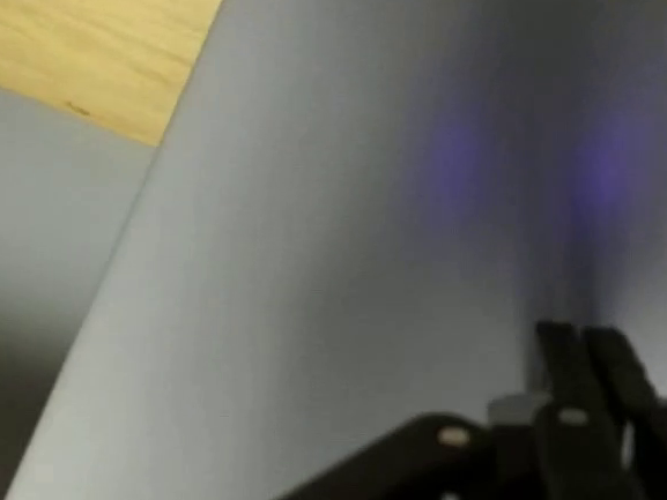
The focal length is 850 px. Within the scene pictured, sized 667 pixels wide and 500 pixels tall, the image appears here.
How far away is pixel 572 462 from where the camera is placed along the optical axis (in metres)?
0.11

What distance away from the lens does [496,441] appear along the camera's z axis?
0.12 m

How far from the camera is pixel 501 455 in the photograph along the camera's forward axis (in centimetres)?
12.0

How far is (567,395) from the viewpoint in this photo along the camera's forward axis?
0.14 meters

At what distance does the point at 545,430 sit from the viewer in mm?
121

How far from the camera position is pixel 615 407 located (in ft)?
0.47

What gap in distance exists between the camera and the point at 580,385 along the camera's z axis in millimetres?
142
